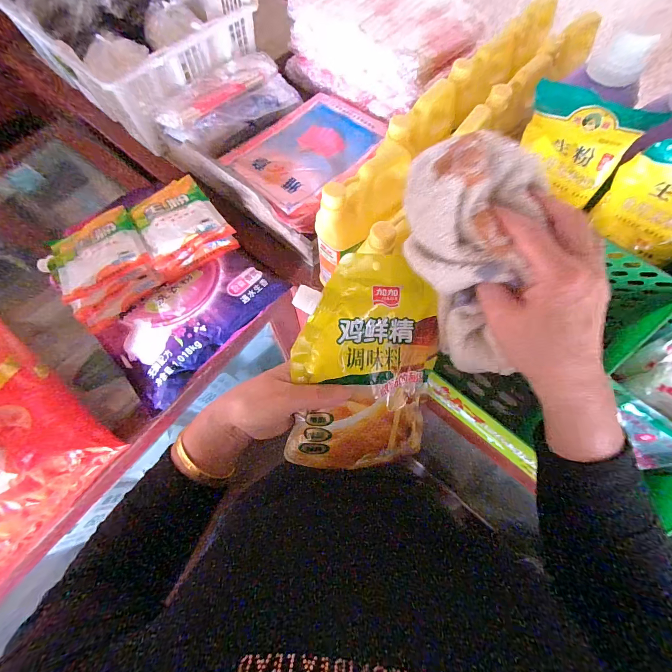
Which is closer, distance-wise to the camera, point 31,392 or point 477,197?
point 477,197

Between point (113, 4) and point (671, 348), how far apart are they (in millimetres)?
1122

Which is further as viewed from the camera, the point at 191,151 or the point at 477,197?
the point at 191,151

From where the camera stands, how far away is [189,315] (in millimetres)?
500

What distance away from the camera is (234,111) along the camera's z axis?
614mm

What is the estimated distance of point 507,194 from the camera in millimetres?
265

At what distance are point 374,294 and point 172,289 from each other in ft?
1.237

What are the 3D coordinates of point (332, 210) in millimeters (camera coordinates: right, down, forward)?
(-4, -153, 399)

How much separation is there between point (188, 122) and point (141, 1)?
0.356 m

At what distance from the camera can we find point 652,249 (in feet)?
1.263

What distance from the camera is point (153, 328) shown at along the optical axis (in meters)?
0.493

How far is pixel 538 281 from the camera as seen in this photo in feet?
0.762

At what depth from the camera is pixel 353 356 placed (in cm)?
29.3

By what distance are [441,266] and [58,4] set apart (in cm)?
89.9

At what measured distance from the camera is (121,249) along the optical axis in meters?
0.494

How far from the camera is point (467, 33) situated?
1.961 feet

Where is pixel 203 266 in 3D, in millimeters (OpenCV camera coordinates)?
(-221, -116, 546)

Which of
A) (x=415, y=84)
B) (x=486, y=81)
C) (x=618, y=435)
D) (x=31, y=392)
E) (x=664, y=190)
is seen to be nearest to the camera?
(x=618, y=435)

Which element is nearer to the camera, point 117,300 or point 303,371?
point 303,371

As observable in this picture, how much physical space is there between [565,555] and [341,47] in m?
0.875

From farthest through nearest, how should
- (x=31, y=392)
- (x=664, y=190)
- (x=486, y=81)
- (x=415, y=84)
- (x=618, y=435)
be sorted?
(x=415, y=84) > (x=486, y=81) > (x=31, y=392) > (x=664, y=190) > (x=618, y=435)

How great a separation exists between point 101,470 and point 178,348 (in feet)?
0.699

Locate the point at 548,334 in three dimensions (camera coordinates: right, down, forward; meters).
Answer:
(0.150, -0.001, 0.230)
